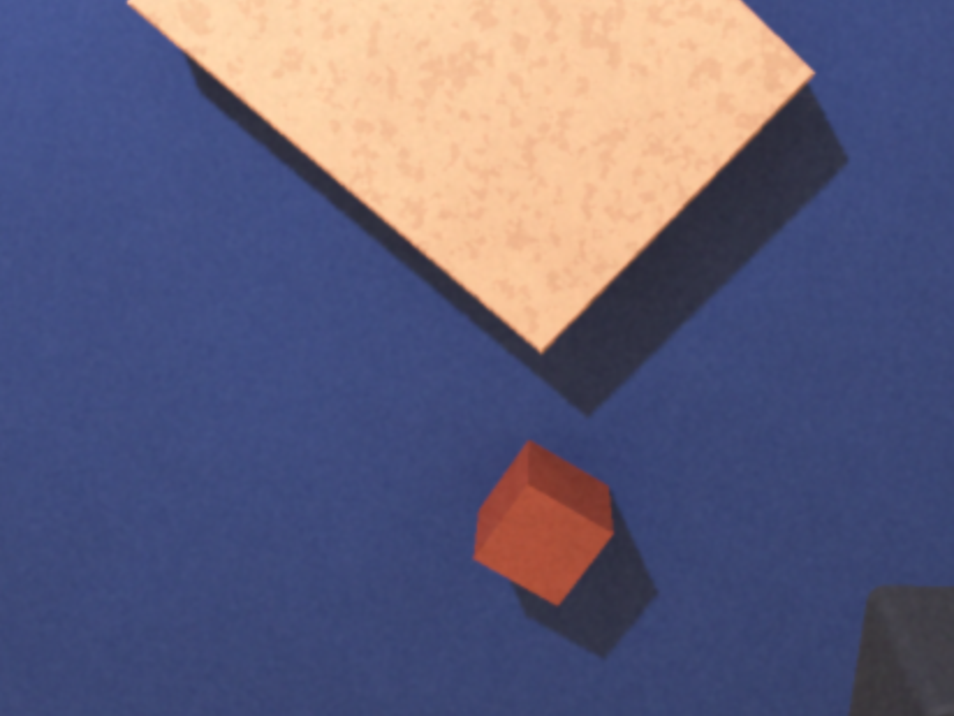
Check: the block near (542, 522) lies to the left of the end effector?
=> no
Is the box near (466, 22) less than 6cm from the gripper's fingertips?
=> no
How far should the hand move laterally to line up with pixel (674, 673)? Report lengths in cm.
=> 5.2cm to the right to line up with pixel (674, 673).
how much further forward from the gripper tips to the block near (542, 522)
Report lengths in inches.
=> 5.4in ahead.
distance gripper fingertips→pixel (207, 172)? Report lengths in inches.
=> Approximately 6.8in.
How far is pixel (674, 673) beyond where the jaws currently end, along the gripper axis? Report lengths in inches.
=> Approx. 6.2in.
